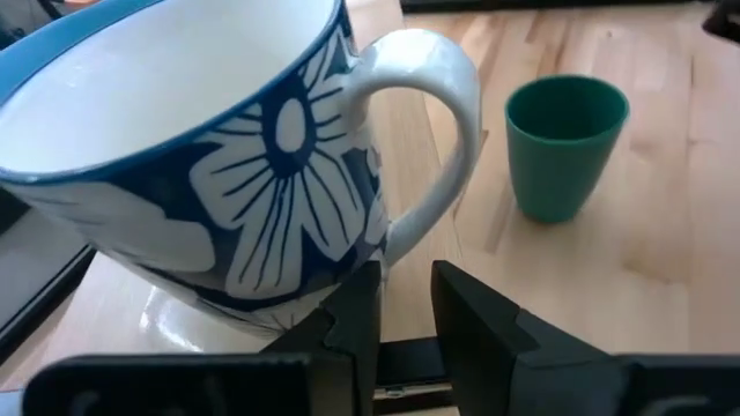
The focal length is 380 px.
How much distance separates the camera from point [604, 259], in cm? 26.5 cm.
Report the point-to-point distance between point [710, 72] and point [342, 353]. Use cm. 44.6 cm.
I want the depth gap: how far behind point [317, 343] is point [450, 333], in cm? 2.5 cm.
